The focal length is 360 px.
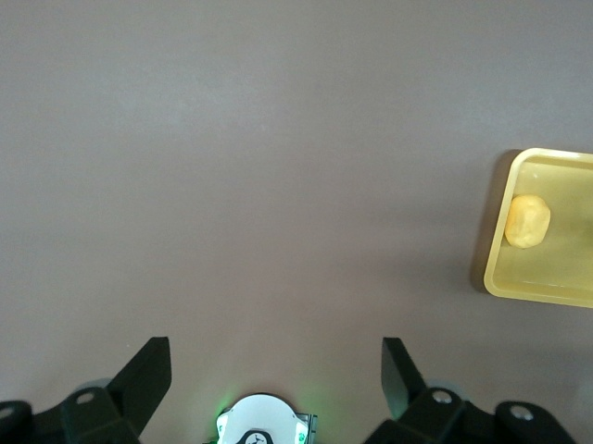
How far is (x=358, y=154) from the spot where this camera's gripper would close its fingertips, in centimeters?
49.9

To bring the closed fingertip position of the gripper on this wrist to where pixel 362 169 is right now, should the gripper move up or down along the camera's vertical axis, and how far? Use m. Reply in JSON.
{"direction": "up", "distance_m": 0.159}

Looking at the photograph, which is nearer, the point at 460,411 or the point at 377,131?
the point at 460,411

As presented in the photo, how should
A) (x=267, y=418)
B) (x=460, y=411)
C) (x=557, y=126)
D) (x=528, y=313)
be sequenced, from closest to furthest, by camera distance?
(x=460, y=411) < (x=557, y=126) < (x=528, y=313) < (x=267, y=418)

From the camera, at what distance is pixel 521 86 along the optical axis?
22.74 inches

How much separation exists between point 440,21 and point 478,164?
238 mm

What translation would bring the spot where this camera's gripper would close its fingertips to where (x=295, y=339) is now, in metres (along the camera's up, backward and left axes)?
(-0.154, -0.522, -0.002)

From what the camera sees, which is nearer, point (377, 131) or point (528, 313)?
point (377, 131)

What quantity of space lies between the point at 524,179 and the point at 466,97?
0.173m

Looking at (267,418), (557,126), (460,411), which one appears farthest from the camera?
(267,418)

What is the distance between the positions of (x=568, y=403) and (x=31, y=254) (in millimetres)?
1067

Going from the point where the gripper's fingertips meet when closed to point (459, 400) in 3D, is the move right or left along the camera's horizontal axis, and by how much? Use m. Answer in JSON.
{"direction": "right", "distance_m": 0.057}

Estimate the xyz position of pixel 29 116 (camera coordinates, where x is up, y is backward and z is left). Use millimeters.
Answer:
(197, -637, 483)

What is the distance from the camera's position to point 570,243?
2.048ft

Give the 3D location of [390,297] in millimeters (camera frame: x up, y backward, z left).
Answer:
(-132, -659, -168)

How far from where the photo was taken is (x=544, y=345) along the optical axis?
2.161 ft

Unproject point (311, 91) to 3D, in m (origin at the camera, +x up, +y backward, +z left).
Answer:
(0.226, -0.599, -0.021)

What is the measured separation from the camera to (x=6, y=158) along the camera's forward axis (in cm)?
65.5

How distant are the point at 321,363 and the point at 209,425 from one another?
0.892 ft

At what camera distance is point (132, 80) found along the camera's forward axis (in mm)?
613

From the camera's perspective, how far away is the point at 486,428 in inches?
3.89

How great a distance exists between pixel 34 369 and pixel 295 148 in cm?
70.0

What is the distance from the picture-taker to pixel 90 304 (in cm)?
70.0

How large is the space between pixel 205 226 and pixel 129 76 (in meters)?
0.288

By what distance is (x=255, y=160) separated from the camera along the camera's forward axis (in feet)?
2.056

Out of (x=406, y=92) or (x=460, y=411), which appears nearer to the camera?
(x=460, y=411)

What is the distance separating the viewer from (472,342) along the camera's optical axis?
0.666 meters
